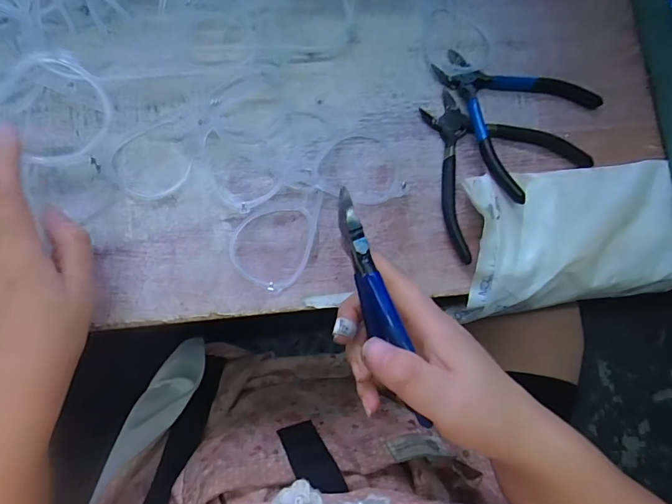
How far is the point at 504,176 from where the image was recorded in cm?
29.7

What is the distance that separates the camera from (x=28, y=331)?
0.729 feet

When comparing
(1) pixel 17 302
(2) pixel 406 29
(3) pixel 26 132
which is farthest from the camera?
(2) pixel 406 29

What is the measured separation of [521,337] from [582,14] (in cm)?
38.6

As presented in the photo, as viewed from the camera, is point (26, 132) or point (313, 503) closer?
point (313, 503)

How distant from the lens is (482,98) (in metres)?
0.329

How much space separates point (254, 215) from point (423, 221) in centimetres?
12.1

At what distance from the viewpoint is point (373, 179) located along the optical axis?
1.028ft

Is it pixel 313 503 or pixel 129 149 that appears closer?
pixel 313 503

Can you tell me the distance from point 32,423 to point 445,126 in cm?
31.8

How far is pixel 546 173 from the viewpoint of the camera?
12.55 inches

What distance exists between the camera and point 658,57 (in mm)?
330

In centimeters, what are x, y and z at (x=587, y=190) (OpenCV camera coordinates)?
(18.4, -4.5, 31.5)

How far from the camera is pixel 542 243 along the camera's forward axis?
30.5 cm

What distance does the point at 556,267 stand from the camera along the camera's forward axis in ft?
0.975

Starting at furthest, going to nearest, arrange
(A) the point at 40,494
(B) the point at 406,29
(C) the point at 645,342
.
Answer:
(C) the point at 645,342, (B) the point at 406,29, (A) the point at 40,494

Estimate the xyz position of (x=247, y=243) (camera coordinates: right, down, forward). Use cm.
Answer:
(-6.1, -0.6, 29.9)

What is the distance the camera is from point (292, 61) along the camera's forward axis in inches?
12.53

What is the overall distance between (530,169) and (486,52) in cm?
9.7

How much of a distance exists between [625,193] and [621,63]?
0.111 metres

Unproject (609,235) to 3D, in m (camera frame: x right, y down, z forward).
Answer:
(0.198, -0.012, 0.311)

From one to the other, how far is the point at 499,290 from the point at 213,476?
251mm

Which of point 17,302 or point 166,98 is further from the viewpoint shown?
point 166,98
